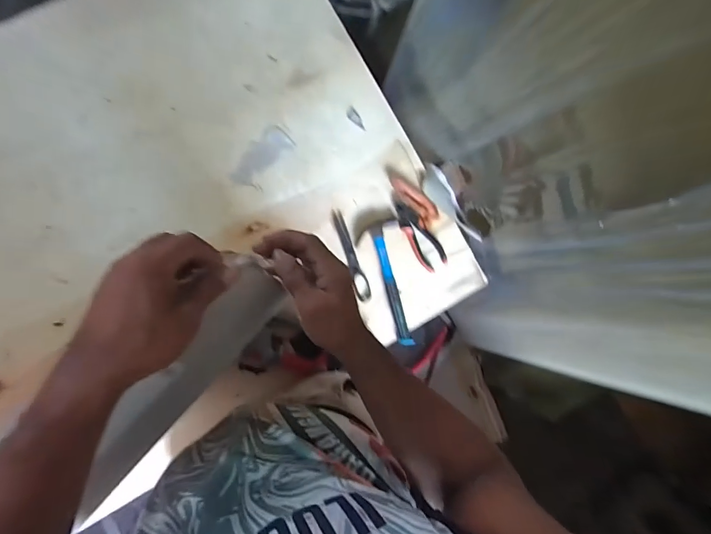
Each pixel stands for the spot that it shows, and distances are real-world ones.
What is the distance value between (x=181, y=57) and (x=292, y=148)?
30.2 centimetres

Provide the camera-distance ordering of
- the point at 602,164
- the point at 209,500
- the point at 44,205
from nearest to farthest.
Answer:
1. the point at 209,500
2. the point at 602,164
3. the point at 44,205

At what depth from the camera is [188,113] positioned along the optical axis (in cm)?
82.5

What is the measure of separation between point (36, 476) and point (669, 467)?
5.624 feet

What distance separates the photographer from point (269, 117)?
2.758 feet

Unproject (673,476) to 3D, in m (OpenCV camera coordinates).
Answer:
(1.069, 0.702, 1.287)

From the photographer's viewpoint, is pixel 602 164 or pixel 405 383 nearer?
pixel 405 383

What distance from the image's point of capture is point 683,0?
1.167 feet

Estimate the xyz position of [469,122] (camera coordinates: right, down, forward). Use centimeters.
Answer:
(22.2, -28.2, 74.9)

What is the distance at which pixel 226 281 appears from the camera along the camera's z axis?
0.333 m

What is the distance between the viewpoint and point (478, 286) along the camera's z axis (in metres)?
0.860

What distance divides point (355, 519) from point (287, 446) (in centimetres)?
13.7

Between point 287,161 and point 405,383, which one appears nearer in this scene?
point 405,383

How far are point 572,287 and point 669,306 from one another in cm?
22.5

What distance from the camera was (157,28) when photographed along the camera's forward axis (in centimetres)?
80.5

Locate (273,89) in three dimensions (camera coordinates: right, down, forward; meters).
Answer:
(-0.180, -0.391, 0.845)

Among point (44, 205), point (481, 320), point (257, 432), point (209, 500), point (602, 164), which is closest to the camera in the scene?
point (209, 500)

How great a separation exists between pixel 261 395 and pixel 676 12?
849 mm

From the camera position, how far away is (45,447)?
23.8 centimetres

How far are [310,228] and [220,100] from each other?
0.345 m

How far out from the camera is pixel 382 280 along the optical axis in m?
0.828

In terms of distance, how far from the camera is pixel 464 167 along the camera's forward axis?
2.869 feet
